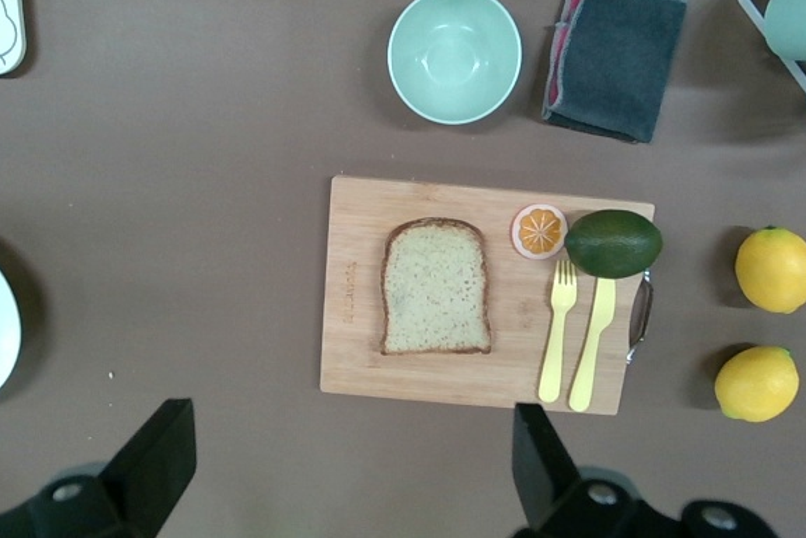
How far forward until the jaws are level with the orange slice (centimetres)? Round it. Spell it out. thirty-nine centimetres
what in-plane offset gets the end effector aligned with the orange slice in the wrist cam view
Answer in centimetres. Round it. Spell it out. sixteen centimetres right, then one centimetre up
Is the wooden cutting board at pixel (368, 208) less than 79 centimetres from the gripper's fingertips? yes
